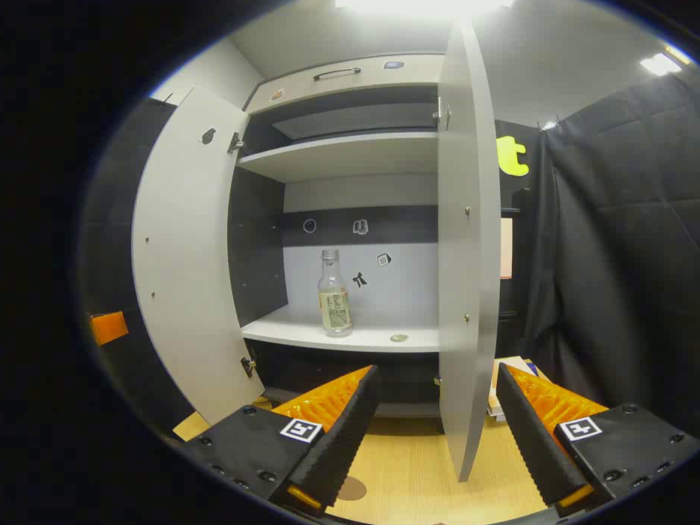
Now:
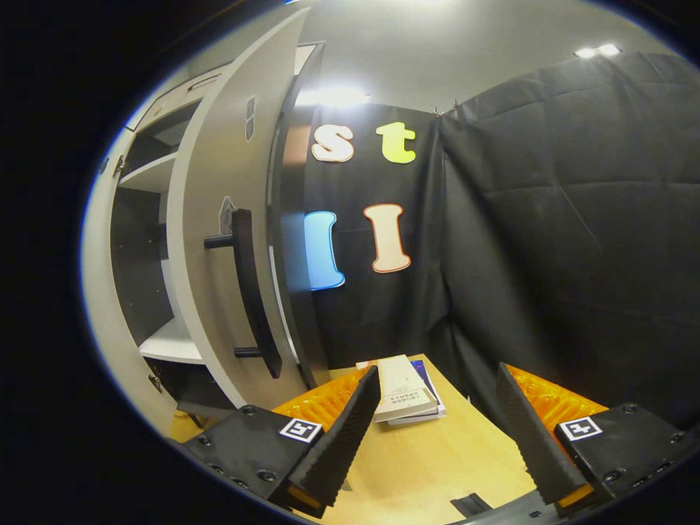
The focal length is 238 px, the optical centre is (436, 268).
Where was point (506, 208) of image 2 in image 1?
[619, 222]
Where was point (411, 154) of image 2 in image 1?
[524, 168]
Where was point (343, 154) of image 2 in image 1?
hidden
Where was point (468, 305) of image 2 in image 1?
[578, 314]
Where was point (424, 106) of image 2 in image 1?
[527, 120]
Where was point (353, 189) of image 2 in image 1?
hidden
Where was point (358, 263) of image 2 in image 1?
hidden
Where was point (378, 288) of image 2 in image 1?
hidden
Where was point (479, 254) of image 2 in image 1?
[592, 265]
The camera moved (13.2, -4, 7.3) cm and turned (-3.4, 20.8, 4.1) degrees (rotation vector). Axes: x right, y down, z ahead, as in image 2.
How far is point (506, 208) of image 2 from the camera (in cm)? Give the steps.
Match in image 1: (619, 222)
Lens distortion: too large to triangulate
Depth by eye ≈ 77.2 cm
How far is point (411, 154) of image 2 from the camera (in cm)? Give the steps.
Match in image 1: (524, 168)
Lens distortion: too large to triangulate
Depth by eye ≈ 103.5 cm
